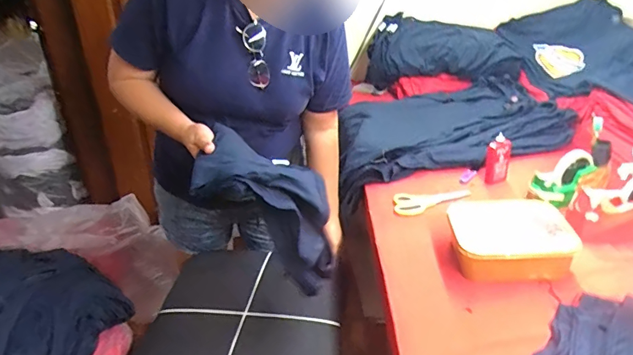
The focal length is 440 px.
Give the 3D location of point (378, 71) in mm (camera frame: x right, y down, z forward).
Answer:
(252, -431, 1790)

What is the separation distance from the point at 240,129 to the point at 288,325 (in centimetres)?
45.1

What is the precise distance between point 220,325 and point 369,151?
1.871ft

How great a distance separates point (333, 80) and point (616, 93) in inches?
30.66

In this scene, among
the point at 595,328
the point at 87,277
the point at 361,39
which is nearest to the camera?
the point at 595,328

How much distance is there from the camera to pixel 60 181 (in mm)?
2030

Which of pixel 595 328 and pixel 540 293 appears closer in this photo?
pixel 595 328

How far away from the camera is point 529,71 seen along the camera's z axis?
1634 millimetres

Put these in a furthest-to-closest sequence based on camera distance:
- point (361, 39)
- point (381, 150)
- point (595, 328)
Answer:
point (361, 39) → point (381, 150) → point (595, 328)

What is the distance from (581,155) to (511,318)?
0.472 m

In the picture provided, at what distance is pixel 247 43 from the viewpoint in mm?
918

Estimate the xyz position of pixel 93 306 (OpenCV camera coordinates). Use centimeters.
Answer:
(-43.1, 25.0, 85.0)

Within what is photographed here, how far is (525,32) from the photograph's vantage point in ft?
5.729

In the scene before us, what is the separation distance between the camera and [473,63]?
5.675 feet

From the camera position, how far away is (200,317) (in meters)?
0.971

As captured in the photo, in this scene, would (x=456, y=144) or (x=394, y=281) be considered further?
(x=456, y=144)

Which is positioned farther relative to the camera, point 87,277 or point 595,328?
point 87,277

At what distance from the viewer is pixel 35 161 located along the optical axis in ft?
6.105

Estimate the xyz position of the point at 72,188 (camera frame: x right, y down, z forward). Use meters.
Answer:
(-1.189, 0.055, 2.145)

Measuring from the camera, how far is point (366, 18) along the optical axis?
6.655 feet

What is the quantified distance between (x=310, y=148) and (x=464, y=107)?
0.587 meters

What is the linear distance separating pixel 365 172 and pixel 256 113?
0.342 m

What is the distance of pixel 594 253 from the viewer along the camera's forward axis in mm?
827
